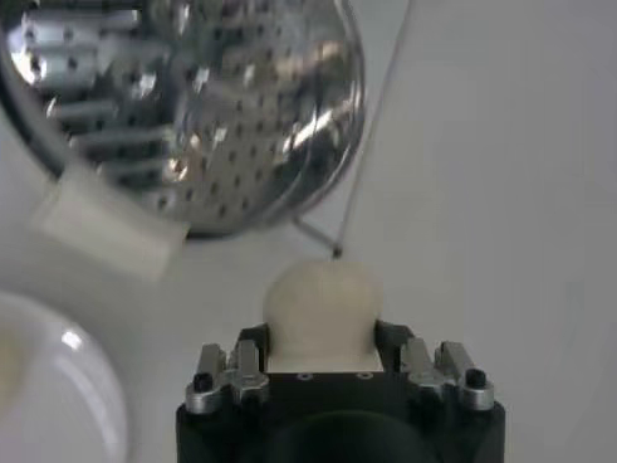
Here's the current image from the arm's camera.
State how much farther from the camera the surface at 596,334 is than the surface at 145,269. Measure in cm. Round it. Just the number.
40
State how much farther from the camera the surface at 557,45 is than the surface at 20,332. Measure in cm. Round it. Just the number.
26
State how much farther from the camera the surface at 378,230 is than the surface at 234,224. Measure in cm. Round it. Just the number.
23
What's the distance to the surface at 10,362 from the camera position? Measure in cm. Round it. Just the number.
37
